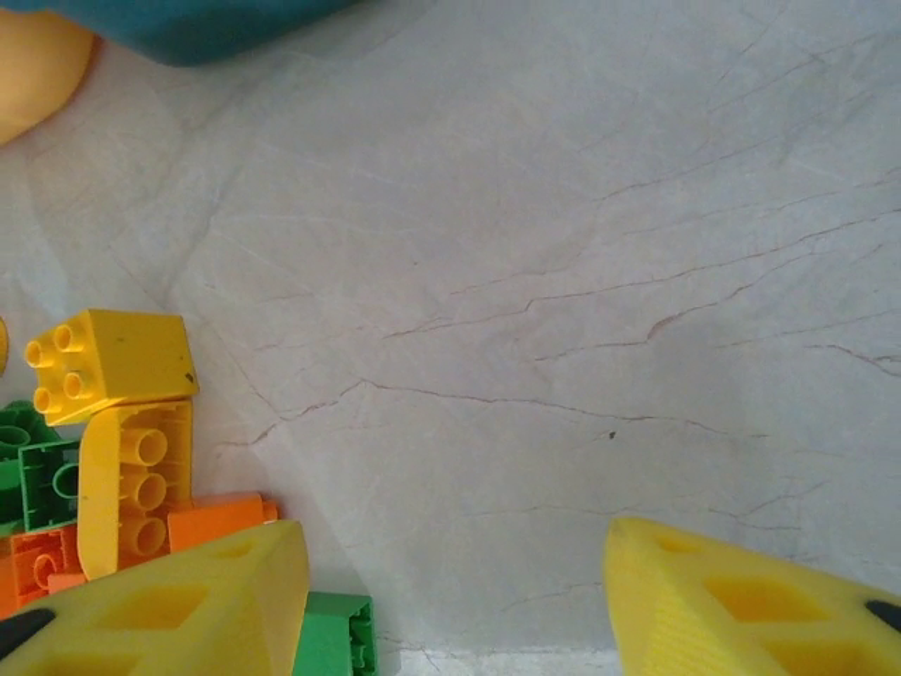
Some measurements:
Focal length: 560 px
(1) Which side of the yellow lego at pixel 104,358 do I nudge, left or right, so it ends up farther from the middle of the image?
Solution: right
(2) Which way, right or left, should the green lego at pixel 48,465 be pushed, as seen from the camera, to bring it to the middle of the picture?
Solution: right
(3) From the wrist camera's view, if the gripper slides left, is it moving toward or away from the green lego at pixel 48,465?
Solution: toward
